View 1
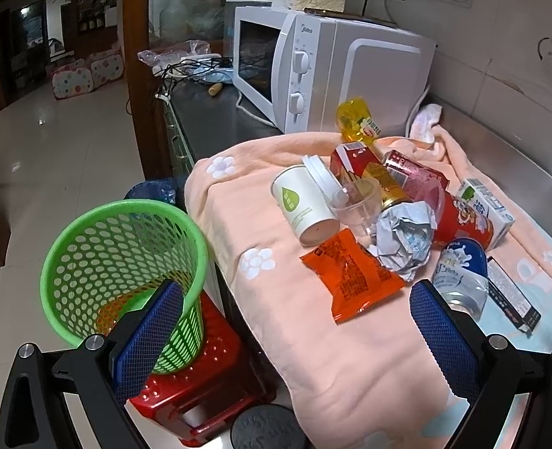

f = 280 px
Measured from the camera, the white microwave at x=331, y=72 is 0.39 m away.
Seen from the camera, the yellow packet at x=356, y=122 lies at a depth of 0.41 m.
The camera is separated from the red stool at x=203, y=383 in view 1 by 0.48 m.
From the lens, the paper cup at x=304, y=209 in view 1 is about 0.32 m away.
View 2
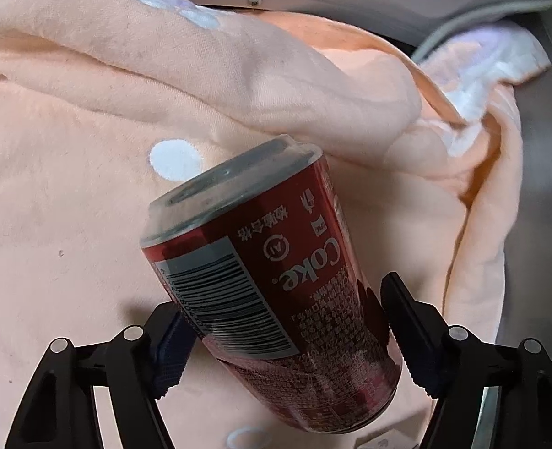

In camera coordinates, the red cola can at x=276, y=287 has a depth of 0.07 m.
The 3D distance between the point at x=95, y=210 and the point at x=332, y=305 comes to 0.10 m.
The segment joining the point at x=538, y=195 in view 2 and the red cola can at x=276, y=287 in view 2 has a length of 0.23 m.
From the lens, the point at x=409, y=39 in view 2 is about 0.14 m away.
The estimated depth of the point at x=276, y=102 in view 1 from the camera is 0.50 m.
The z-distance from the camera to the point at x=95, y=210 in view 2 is 0.10 m.
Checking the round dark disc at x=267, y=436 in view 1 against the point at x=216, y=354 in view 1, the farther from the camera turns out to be the round dark disc at x=267, y=436 in view 1.
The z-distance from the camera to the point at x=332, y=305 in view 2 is 0.08 m.
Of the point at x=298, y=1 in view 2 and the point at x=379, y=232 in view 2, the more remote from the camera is the point at x=379, y=232 in view 2.
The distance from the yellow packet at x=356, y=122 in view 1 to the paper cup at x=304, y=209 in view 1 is 0.19 m.
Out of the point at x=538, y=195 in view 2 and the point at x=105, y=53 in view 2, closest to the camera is the point at x=105, y=53 in view 2.
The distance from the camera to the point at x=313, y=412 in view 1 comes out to 0.22 m.
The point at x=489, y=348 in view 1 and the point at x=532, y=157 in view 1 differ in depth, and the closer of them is the point at x=489, y=348 in view 1.
